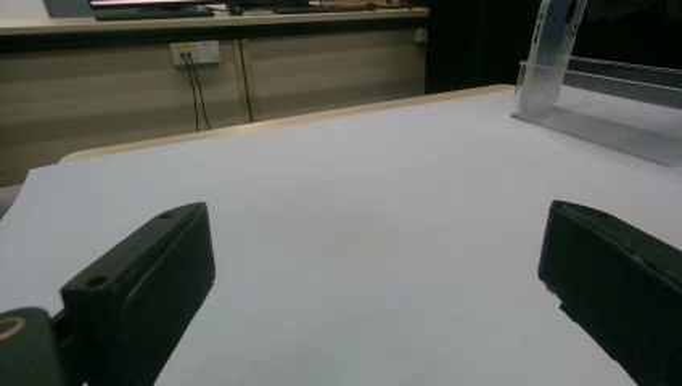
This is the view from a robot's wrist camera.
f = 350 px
[request] Give the depth of the surface at 92,248 relative to the camera.
[reply] 24.5 cm
[request] distance the phone case at 554,55 and the surface at 631,140
[reply] 14.8 cm
[request] For this image, determine the depth of the phone case at 554,55.
[reply] 44.5 cm
[request] How far back from the lens is the socket at 195,53?
[reply] 129.0 cm
